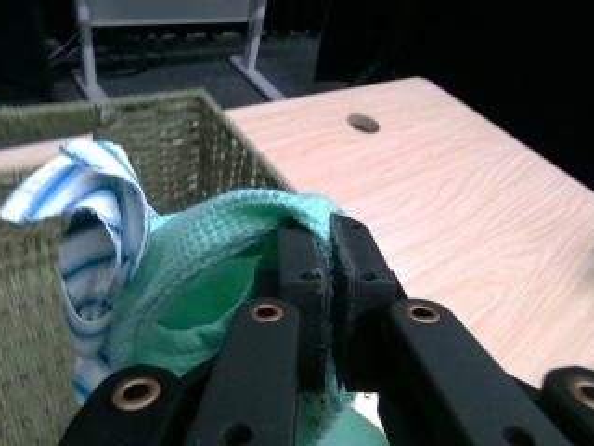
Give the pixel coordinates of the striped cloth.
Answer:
[90, 197]

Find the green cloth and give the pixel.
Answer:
(208, 251)

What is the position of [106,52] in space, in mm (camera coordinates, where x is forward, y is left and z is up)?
(1831, 882, 788)

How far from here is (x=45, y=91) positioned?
49.86 inches

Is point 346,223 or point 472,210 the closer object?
point 346,223

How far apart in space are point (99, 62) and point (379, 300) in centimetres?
204.5

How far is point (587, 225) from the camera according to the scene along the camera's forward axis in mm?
544

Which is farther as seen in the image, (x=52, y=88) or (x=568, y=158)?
(x=52, y=88)

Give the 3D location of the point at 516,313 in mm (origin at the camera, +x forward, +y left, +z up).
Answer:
(401, -216, -89)

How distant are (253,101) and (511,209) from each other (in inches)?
59.68

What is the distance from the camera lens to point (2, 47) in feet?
3.885

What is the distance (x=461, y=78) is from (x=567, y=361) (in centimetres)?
132.0

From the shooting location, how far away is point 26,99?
1.406m

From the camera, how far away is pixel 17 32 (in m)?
1.137

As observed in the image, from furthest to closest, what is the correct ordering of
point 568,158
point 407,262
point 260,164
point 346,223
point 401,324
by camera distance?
point 568,158 → point 407,262 → point 260,164 → point 346,223 → point 401,324

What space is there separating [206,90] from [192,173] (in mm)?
1599

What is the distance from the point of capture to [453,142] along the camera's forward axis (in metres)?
0.611

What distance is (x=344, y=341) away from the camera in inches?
3.18

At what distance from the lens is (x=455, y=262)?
0.428 m
